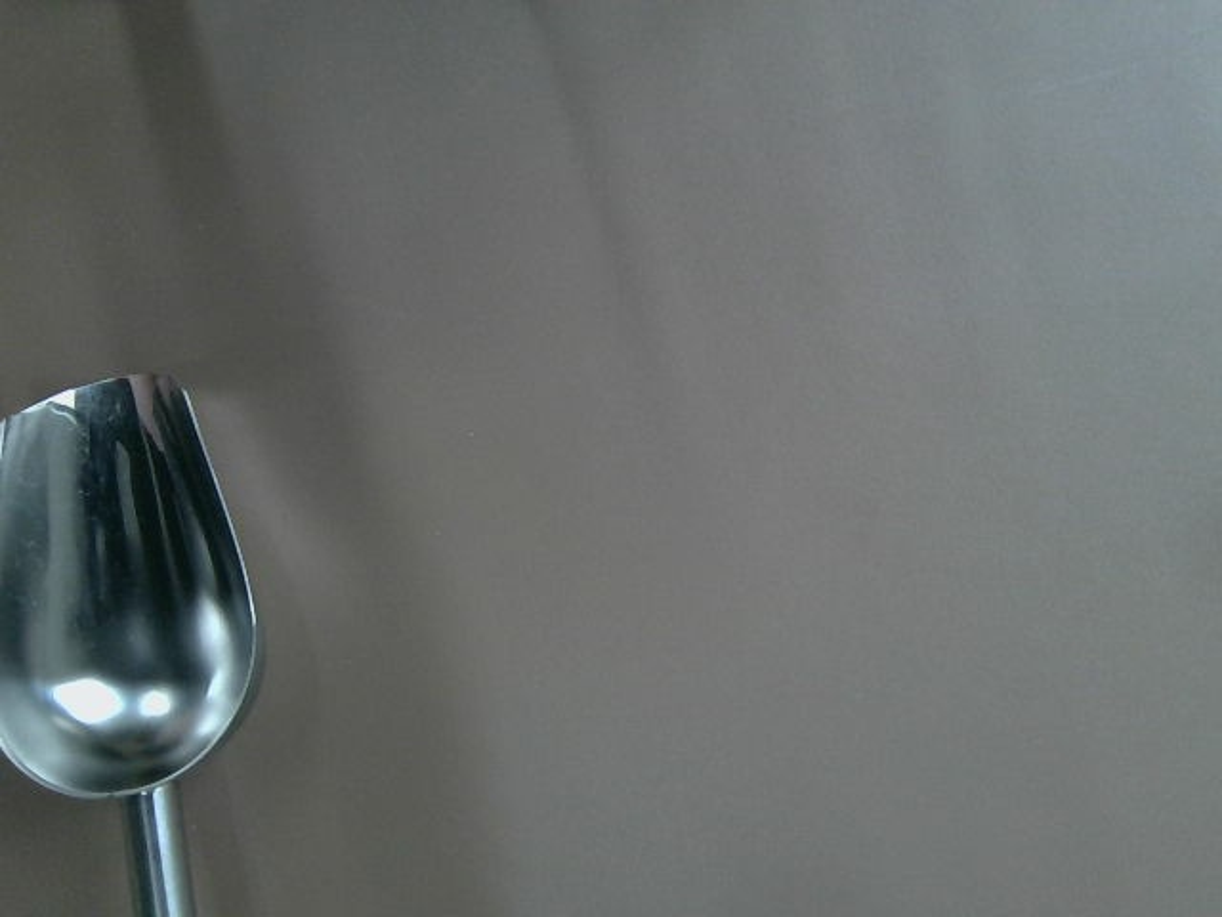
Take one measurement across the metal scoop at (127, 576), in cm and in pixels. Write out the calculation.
Actual span ≈ 15.5 cm
Endpoints: (127, 377), (127, 824)
Span in pixels = 824 - 377 = 447 px
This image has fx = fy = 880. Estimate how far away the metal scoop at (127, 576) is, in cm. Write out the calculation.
Distance = focal length × actual span / span in pixels = 880 × 15.5 / 447 = 30.5 cm
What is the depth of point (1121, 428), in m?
0.338
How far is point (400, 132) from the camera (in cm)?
33.2
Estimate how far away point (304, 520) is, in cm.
33.4
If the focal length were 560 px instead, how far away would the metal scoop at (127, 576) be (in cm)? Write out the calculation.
Distance = focal length × actual span / span in pixels = 560 × 15.5 / 447 = 19.4 cm
